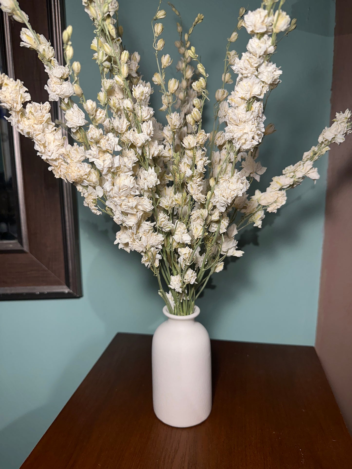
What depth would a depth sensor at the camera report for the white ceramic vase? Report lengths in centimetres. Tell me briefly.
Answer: Measured from the camera, the white ceramic vase is 66.3 cm away.
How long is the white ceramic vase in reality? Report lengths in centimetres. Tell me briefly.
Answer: Taking its longest dimension, the white ceramic vase measures about 15.3 cm.
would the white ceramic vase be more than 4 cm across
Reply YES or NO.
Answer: YES
